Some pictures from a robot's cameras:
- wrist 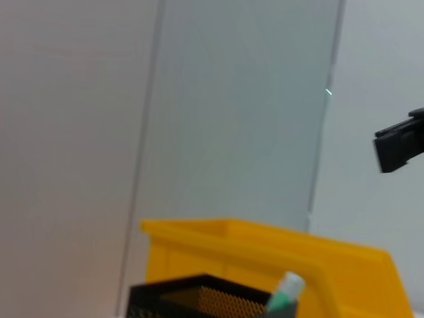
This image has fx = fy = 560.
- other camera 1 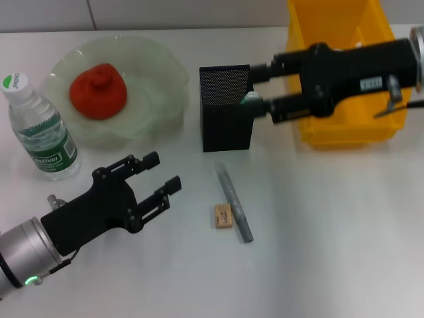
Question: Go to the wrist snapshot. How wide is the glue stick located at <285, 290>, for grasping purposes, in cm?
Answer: 1.4

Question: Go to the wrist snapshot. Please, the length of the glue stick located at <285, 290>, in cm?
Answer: 2.2

